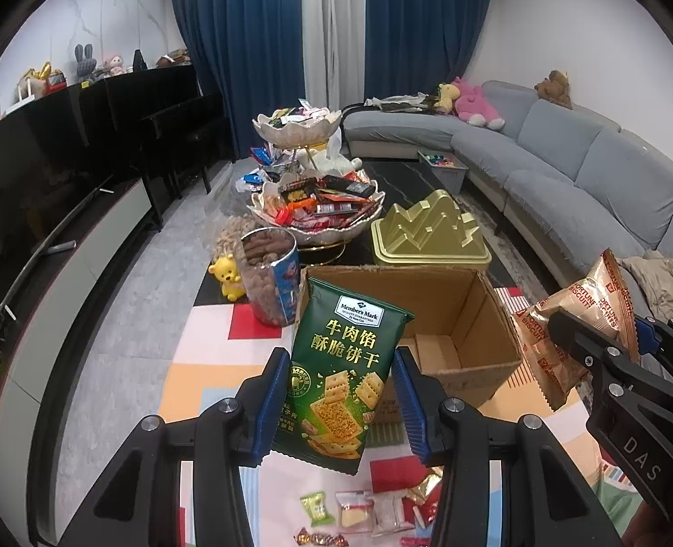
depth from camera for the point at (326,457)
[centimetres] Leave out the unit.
9.8
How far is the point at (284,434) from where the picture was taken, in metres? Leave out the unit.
0.104
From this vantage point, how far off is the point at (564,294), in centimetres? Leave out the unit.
10.7
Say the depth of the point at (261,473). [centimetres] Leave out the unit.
27.0
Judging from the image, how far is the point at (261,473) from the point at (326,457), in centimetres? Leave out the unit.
26.1
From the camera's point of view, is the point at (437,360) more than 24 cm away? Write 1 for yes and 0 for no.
1
